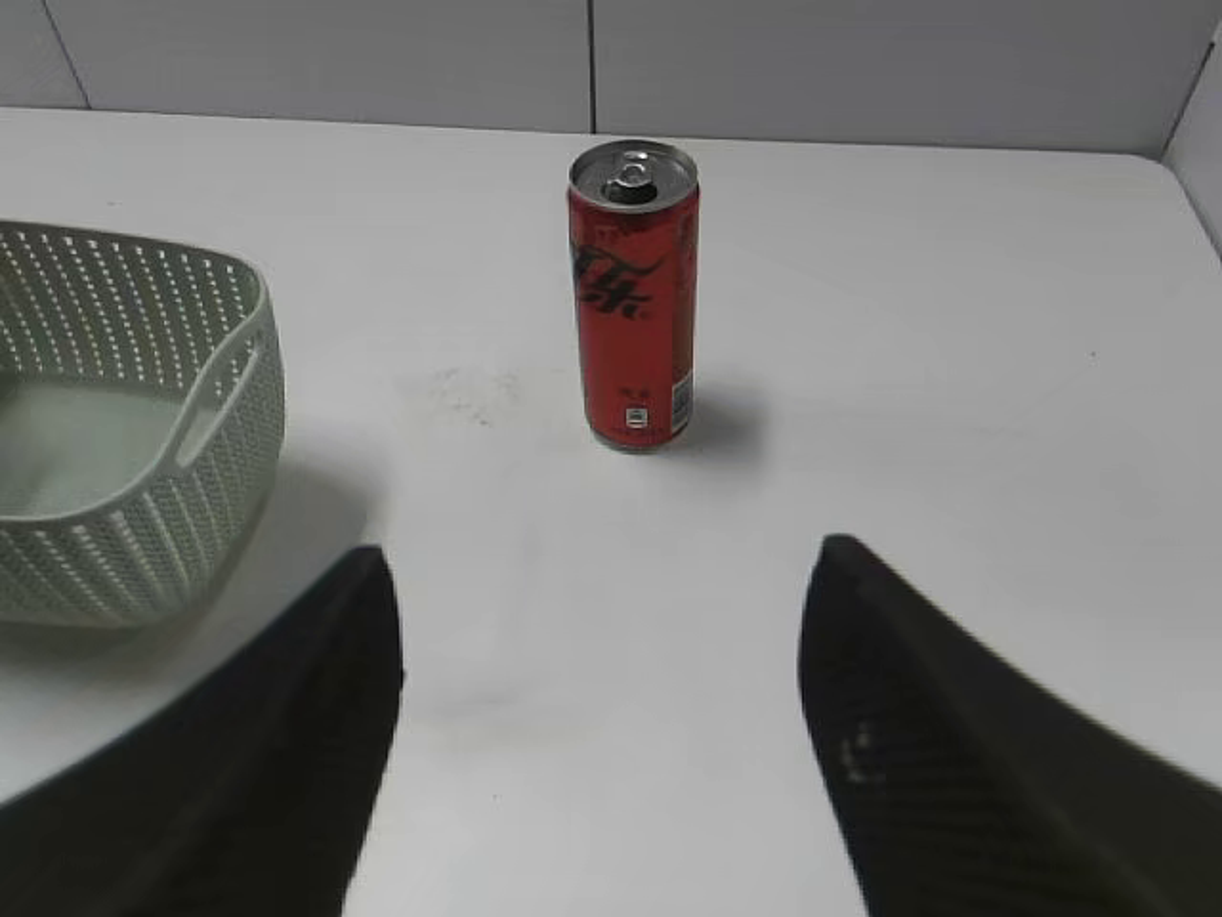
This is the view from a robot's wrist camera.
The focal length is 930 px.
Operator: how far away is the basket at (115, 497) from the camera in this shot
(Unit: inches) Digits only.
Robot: 11.7
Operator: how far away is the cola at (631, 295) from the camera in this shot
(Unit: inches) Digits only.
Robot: 15.2
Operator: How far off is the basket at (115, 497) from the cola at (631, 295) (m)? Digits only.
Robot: 0.201
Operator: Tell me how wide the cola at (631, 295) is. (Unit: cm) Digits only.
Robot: 5.2
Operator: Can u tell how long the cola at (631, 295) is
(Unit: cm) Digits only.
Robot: 14.5
